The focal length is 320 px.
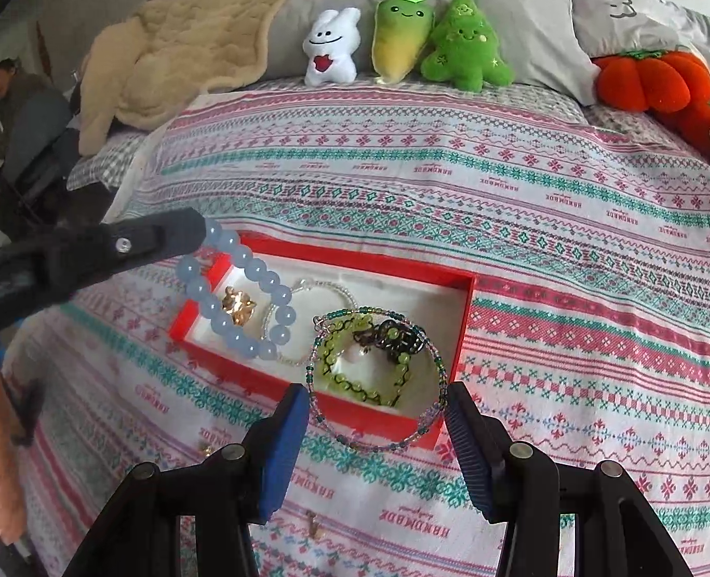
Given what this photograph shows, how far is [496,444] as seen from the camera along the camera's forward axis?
0.239 ft

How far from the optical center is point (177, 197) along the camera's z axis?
1.242 feet

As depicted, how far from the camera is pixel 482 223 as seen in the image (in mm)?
266

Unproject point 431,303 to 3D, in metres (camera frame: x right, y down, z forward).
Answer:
(0.046, 0.009, 0.187)

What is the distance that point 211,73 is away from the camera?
632 mm

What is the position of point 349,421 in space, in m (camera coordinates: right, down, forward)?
(-0.004, 0.077, 0.174)

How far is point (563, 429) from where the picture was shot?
0.155 m

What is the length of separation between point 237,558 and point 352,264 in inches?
7.12

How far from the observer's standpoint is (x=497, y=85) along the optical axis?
0.466 metres

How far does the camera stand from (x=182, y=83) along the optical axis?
0.644m

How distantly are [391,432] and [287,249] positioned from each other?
0.140 m

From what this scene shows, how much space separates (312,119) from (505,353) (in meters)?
0.386

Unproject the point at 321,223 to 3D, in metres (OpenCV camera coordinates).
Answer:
(-0.031, -0.060, 0.290)

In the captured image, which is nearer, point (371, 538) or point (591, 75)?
point (371, 538)

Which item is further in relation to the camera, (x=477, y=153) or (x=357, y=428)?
(x=477, y=153)

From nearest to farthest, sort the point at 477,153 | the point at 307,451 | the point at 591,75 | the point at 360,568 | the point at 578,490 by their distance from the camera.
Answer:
the point at 578,490 → the point at 360,568 → the point at 307,451 → the point at 477,153 → the point at 591,75

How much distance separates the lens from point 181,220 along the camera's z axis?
0.351 ft

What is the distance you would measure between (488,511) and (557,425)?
14.2 centimetres

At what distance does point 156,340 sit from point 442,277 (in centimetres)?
23.8

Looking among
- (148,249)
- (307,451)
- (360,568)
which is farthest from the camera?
(307,451)

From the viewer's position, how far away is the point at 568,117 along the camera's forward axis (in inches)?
15.75

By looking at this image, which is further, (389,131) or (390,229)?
(389,131)

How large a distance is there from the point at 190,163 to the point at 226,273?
0.353 meters
